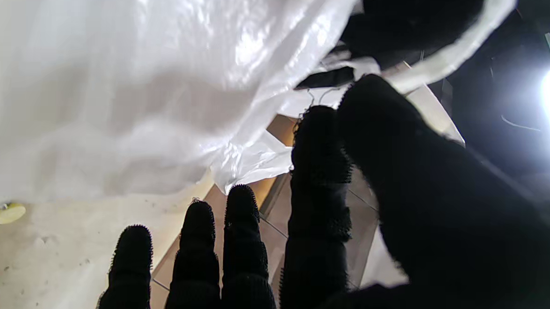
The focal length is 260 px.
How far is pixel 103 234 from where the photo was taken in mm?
471

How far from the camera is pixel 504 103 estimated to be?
260.1 cm

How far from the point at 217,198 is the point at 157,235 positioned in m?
0.142

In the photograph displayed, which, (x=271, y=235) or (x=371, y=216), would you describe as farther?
(x=371, y=216)

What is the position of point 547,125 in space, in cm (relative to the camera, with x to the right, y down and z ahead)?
(238.2, -25.3, 238.9)

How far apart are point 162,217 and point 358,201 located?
1.752 feet

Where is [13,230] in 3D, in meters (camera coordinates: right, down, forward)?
(-0.476, 0.139, 0.423)

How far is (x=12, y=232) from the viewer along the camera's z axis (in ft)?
1.381

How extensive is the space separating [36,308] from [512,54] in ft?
12.207

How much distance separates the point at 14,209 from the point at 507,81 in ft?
11.718

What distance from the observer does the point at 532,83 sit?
2439 millimetres

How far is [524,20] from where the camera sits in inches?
102.99

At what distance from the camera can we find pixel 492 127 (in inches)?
105.60

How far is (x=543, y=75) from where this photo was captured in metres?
2.397

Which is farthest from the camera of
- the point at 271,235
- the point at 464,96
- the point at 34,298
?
the point at 464,96

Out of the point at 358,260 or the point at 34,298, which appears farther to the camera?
the point at 358,260

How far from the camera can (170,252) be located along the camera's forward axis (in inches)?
19.90

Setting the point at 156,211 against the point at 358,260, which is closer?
the point at 156,211

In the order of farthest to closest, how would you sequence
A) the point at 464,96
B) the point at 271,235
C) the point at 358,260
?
the point at 464,96 > the point at 358,260 > the point at 271,235

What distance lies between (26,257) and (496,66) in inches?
144.32

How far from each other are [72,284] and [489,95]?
3484mm

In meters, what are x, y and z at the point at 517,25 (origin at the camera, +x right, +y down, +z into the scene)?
(2.392, -1.283, 2.677)

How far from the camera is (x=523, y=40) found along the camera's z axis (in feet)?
8.497
